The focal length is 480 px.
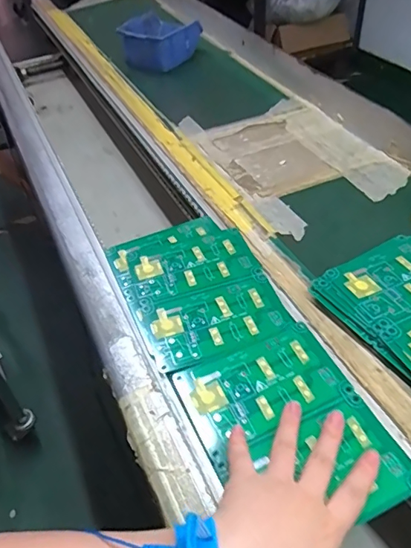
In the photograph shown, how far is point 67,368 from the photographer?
155.0cm

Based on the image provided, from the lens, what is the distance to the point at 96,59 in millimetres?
978

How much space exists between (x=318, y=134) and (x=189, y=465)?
53.9cm

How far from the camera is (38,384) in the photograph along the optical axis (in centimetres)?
150.5

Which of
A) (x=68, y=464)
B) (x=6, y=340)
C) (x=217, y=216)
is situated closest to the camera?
(x=217, y=216)

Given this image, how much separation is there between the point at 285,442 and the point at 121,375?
156 millimetres

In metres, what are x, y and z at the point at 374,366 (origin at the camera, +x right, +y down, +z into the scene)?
(0.148, 0.081, 0.421)

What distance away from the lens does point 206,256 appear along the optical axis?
534mm

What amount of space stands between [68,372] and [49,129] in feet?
2.71

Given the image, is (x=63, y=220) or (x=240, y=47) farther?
(x=240, y=47)

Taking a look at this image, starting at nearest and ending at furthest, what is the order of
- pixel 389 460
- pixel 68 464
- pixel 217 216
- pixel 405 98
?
1. pixel 389 460
2. pixel 217 216
3. pixel 68 464
4. pixel 405 98

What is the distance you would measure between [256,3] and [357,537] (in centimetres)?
215.2

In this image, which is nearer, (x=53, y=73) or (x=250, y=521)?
(x=250, y=521)

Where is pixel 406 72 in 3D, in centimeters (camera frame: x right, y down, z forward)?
(95.7, -96.1, 227.7)

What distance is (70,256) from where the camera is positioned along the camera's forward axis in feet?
1.82

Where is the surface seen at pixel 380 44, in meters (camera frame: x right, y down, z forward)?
(0.843, -1.104, 2.292)

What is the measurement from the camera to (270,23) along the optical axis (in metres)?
2.09

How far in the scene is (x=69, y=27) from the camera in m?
1.12

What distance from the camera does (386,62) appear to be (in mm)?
2351

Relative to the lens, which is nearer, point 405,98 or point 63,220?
point 63,220

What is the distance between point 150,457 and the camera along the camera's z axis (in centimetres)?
37.7

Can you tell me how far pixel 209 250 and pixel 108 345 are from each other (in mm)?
159

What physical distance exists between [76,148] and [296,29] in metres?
1.59
